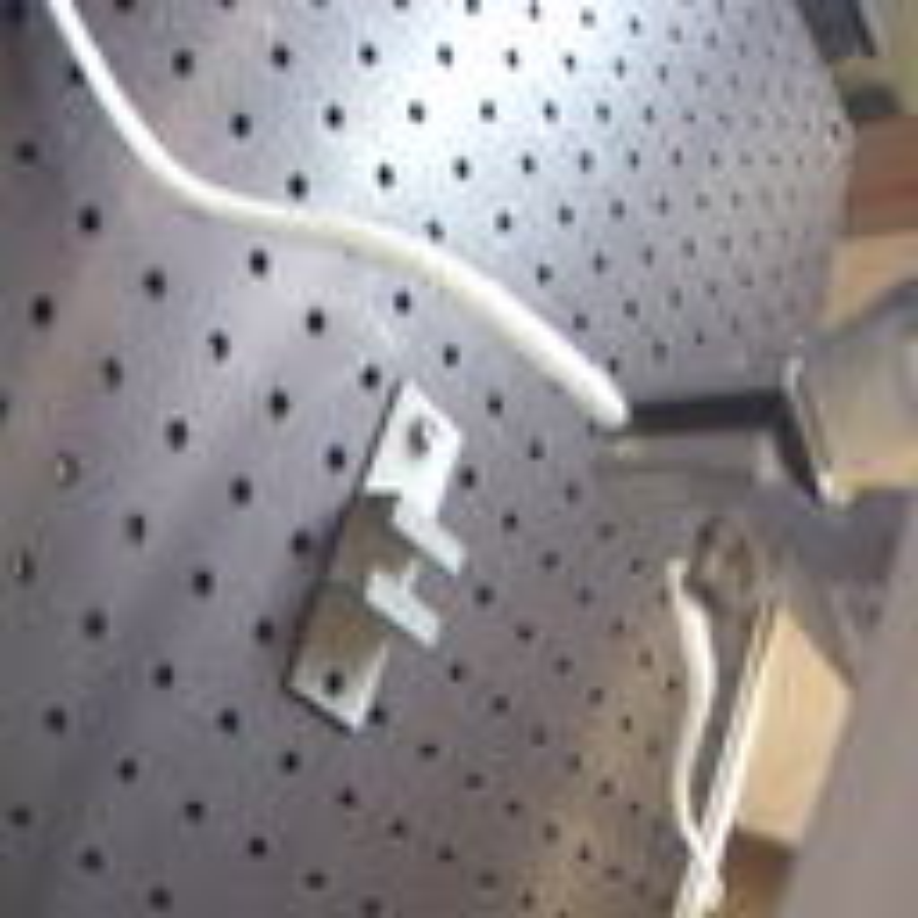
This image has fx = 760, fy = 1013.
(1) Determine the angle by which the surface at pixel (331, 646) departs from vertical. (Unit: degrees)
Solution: ~89 degrees
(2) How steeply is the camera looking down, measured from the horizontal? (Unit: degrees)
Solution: ~53 degrees
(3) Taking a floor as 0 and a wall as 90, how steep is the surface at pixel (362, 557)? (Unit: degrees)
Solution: ~21 degrees
